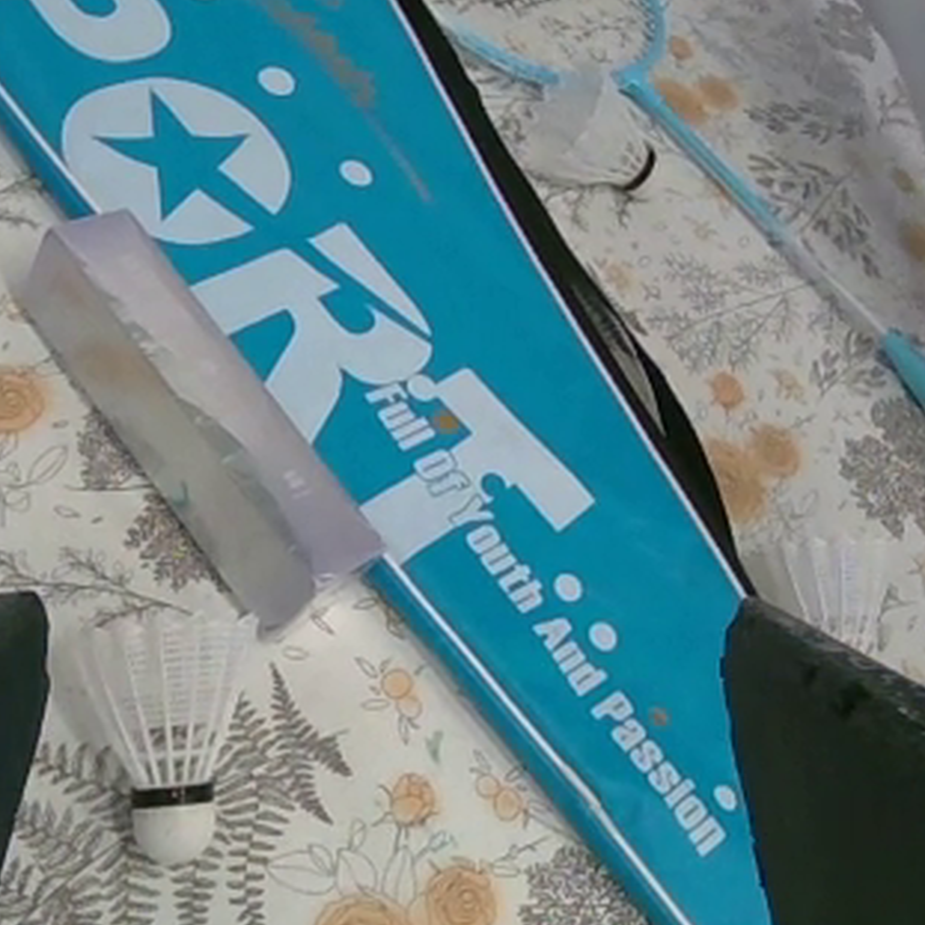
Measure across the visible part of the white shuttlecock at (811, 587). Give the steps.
Physical size ≈ 5.7 cm
Endpoints: (750, 577), (882, 599)
Size in the image = √((882 - 750)² + (599 - 577)²) = 134 px
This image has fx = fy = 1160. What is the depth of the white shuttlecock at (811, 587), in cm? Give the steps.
Depth = focal length · physical size / size in the image = 1160 · 5.7 / 134 = 49.3 cm
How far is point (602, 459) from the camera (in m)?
0.513
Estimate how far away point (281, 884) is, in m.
0.391
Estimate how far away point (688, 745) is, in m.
0.457
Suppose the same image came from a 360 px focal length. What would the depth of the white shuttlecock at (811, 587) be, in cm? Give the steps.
Depth = focal length · physical size / size in the image = 360 · 5.7 / 134 = 15.3 cm
